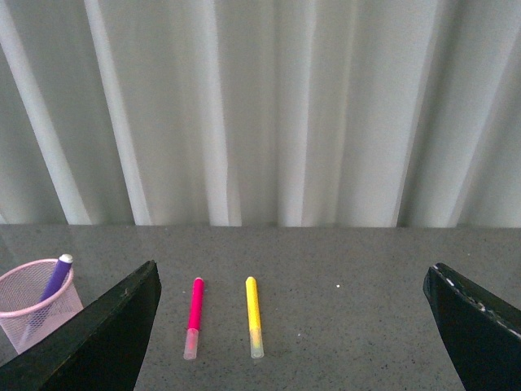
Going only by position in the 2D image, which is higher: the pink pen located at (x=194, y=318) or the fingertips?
the fingertips

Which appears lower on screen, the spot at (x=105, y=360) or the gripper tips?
the spot at (x=105, y=360)

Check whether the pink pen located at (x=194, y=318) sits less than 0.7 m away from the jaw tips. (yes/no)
yes

